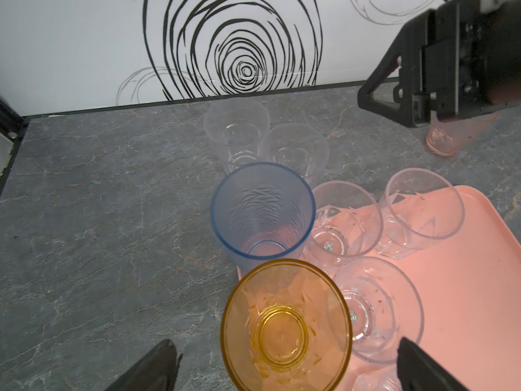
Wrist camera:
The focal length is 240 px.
In the approach direction, what's the distance between the fingertips and the tray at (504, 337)? Answer: 127 mm
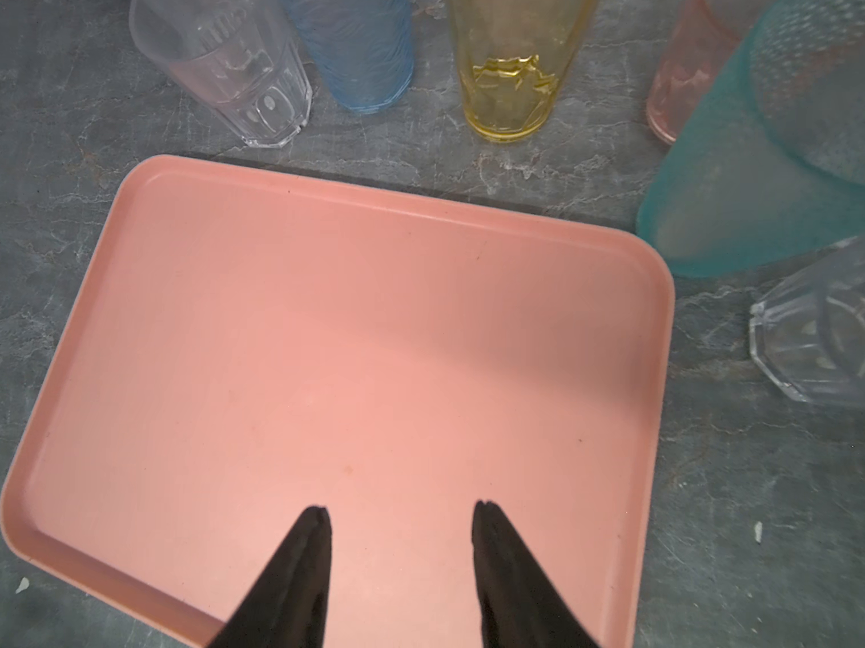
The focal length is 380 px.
In the approach direction, what's the distance between the fingertips and the tray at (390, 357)? Answer: 139 mm
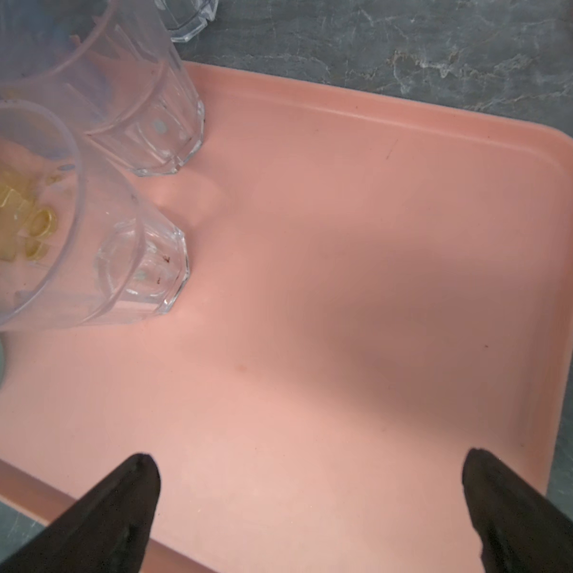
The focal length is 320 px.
In the approach direction, what's the distance between the fingertips and the tray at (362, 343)? Answer: 82 mm
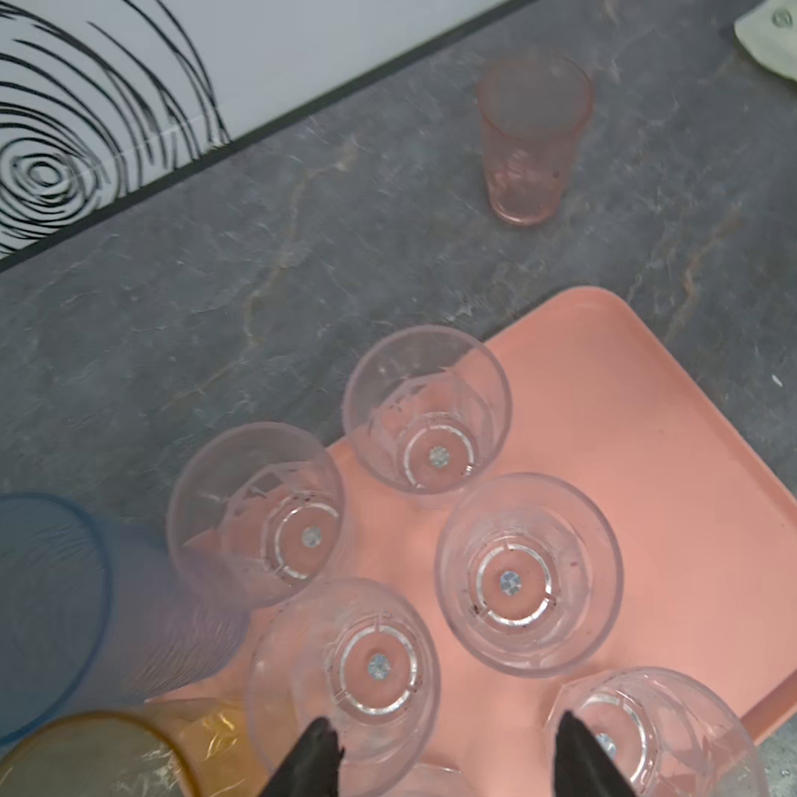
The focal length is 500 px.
In the approach direction, what's the distance between the fingertips and the tray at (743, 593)? Answer: 170 mm
